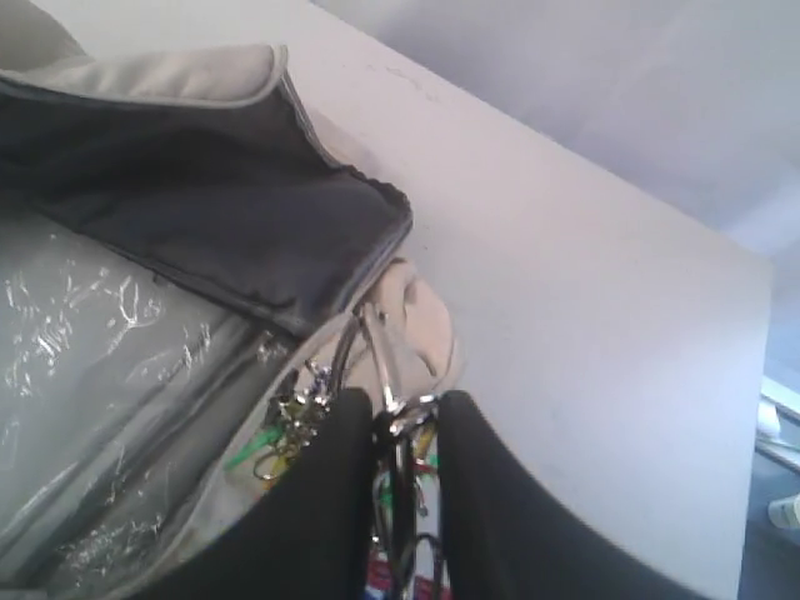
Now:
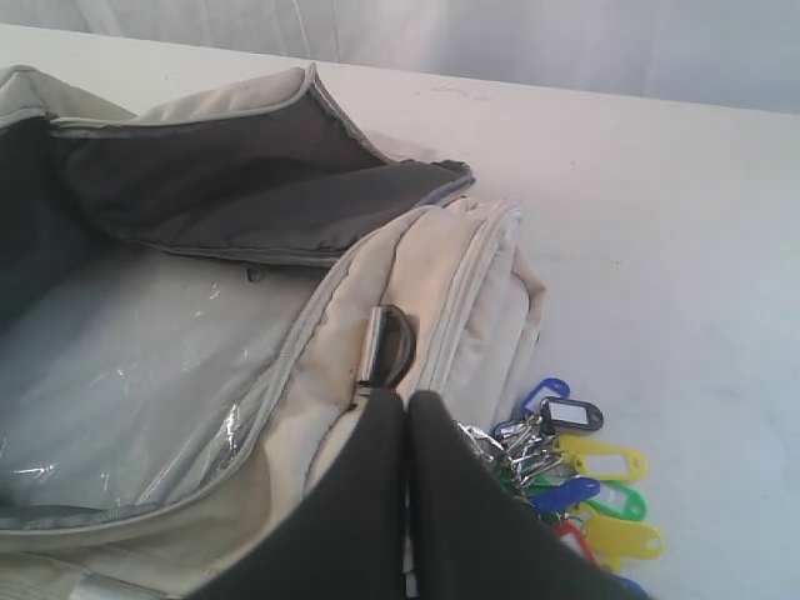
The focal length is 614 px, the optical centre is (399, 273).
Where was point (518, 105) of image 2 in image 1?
[464, 123]
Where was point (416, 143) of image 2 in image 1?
[357, 133]
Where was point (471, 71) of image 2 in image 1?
[427, 51]
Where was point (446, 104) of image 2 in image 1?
[397, 94]
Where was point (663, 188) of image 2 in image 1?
[565, 264]
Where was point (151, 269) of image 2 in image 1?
[35, 229]
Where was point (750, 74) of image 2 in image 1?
[666, 163]
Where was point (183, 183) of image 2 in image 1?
[98, 147]
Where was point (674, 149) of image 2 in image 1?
[585, 225]
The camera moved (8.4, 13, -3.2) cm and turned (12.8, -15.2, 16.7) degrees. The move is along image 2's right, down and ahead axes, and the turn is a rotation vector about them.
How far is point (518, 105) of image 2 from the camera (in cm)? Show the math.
Same point in image 1: (464, 123)
Lens distortion: small
With the camera's turn undone = (464, 123) rotated by (-12.8, 15.2, -16.7) degrees = (602, 221)
Parallax in y = 221 - 105 = 116 px
Pixels from centre = 221 - 273 = -52 px
Depth = (focal length * move down - pixels from centre * move ahead) / parallax = (614 * 13 - (-52) * (-3.2)) / 116 = (7982 - 166.4) / 116 = 7815.6 / 116 = 67.4 cm
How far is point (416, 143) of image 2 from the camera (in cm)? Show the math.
Same point in image 1: (357, 133)
Lens distortion: small
With the camera's turn undone = (357, 133) rotated by (-12.8, 15.2, -16.7) degrees = (500, 265)
Parallax in y = 265 - 143 = 122 px
Pixels from centre = 265 - 273 = -8 px
Depth = (focal length * move down - pixels from centre * move ahead) / parallax = (614 * 13 - (-8) * (-3.2)) / 122 = (7982 - 25.6) / 122 = 7956.4 / 122 = 65.2 cm
